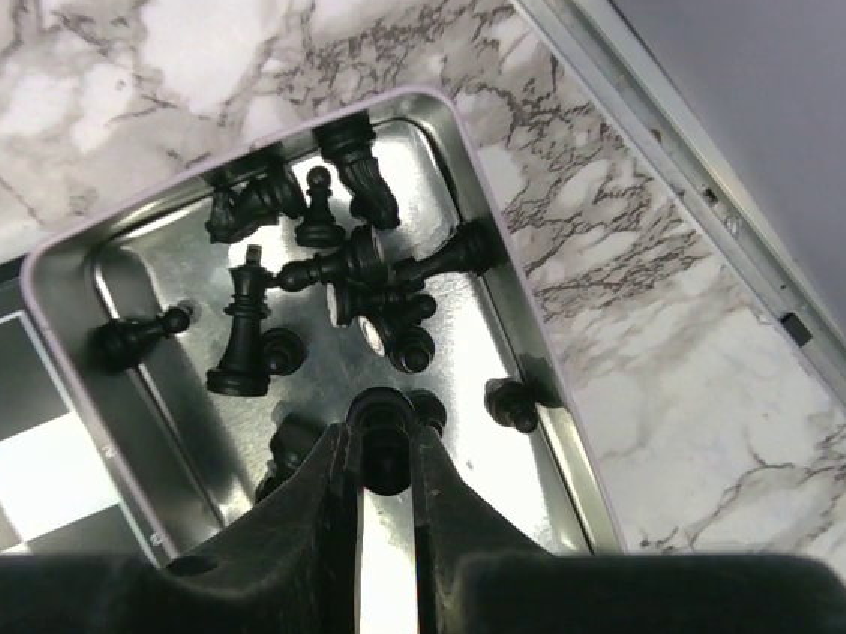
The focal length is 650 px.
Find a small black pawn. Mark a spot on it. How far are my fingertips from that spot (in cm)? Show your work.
Where the fingertips would meet: at (388, 438), depth ≈ 14.9 cm
Small black pawn: at (507, 397), depth ≈ 21.6 cm
Forward = object depth - fingertip depth = 21.6 - 14.9 = 6.7 cm
Right of the fingertips ≈ 3.7 cm
Down from the fingertips ≈ -0.5 cm
Straight-line distance = sqrt(forward^2 + right^2 + down^2) = sqrt(6.7^2 + 3.7^2 + (-0.5)^2) = 7.7 cm
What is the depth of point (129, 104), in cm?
19.6
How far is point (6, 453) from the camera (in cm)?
19.4
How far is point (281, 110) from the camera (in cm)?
20.1
